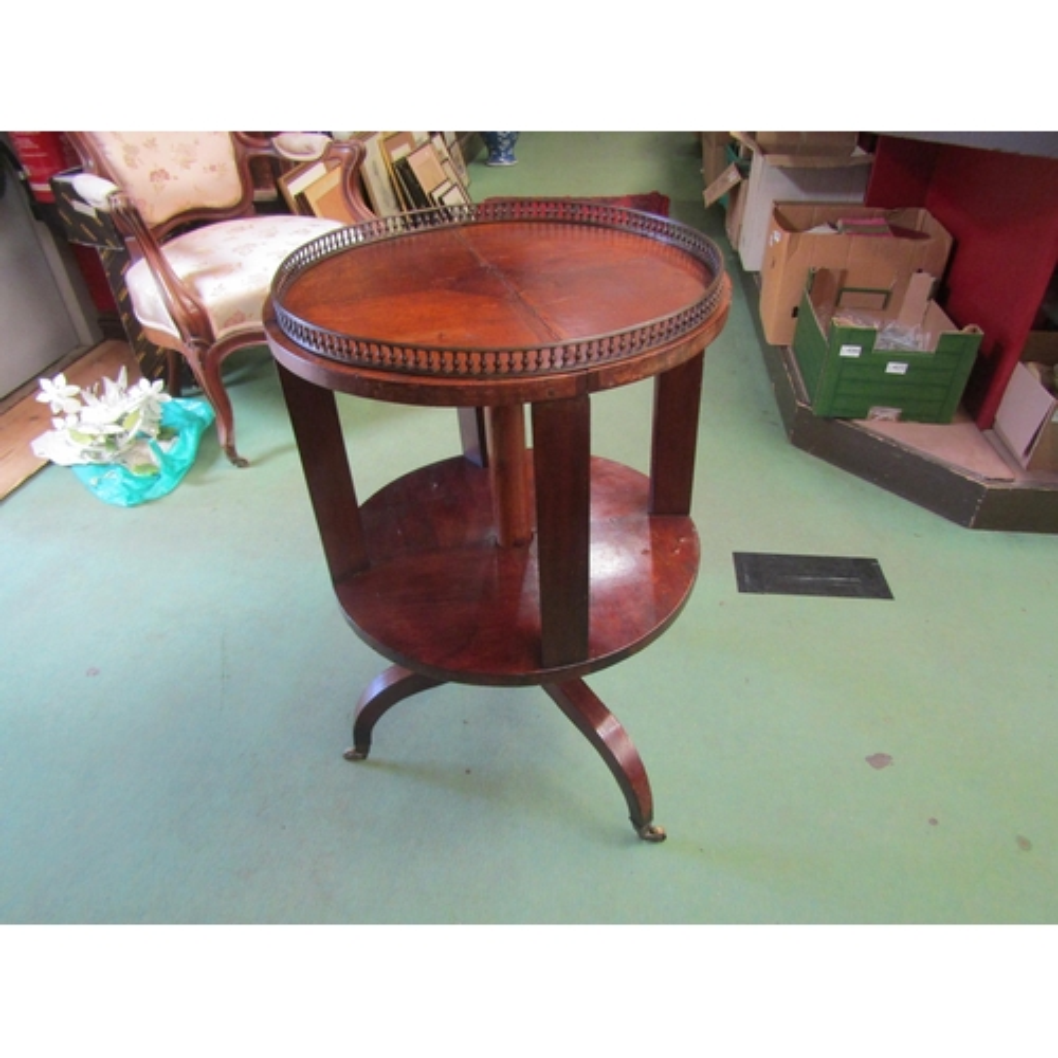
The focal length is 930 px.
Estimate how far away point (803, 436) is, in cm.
229.4
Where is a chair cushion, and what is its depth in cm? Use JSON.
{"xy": [225, 269], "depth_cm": 223.0}
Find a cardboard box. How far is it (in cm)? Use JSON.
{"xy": [843, 252], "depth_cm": 237.7}
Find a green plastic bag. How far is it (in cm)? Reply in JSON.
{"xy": [163, 453], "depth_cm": 227.6}
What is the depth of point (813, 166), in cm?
284.7
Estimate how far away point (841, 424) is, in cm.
220.1
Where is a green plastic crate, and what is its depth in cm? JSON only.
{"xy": [874, 369], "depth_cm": 211.7}
